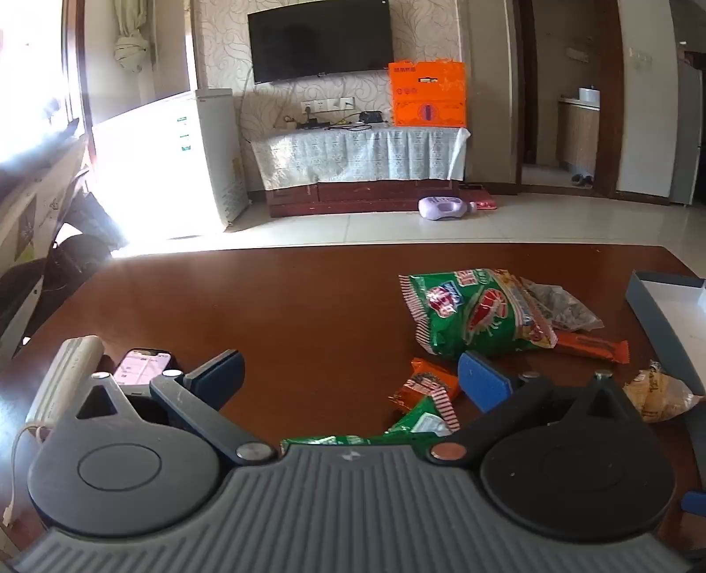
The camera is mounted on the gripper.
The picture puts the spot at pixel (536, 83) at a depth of 2.7 m.
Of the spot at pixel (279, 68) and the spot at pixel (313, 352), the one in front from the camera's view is the spot at pixel (313, 352).
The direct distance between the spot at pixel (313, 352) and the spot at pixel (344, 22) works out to 2.1 m.
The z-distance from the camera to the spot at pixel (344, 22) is 1.6 m.
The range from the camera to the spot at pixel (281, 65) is 1.8 m.
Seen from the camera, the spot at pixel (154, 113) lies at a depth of 1.5 m.
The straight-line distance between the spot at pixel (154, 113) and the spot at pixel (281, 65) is 0.9 m.
